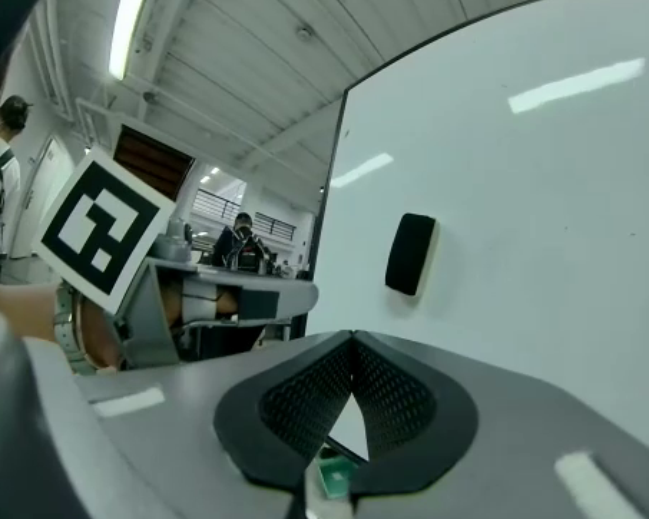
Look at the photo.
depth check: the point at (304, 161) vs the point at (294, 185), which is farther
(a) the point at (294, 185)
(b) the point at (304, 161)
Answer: (a) the point at (294, 185)
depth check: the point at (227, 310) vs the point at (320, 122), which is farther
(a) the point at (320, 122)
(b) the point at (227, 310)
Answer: (a) the point at (320, 122)
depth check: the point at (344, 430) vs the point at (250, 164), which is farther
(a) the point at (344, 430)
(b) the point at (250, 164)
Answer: (b) the point at (250, 164)
